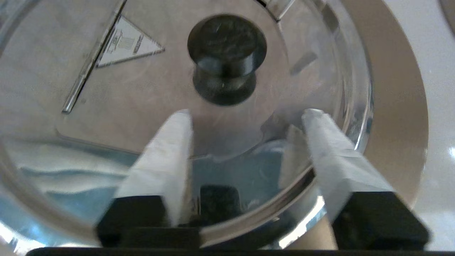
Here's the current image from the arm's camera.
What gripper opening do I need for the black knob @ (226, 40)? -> The real width of the black knob @ (226, 40) is roughly 41 millimetres.
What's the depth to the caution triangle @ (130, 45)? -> The estimated depth of the caution triangle @ (130, 45) from the camera is 157 millimetres.
